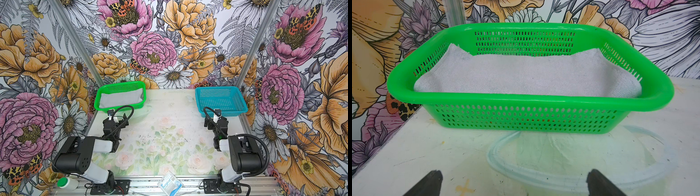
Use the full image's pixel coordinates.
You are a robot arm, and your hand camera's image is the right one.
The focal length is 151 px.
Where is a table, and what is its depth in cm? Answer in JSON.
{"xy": [397, 173], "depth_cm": 20.5}
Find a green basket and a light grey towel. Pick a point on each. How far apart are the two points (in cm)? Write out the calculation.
Green basket: at (528, 101), depth ~ 16.5 cm
Light grey towel: at (525, 75), depth ~ 30.5 cm
Gap across the image ~ 4.2 cm
Depth gap = 30.5 - 16.5 = 14.0 cm
Distance = sqrt(gap across the image**2 + depth gap**2) = sqrt(4.2**2 + 14.0**2) = 14.6 cm
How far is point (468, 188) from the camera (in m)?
0.191
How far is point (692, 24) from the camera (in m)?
0.334
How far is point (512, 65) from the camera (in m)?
0.324
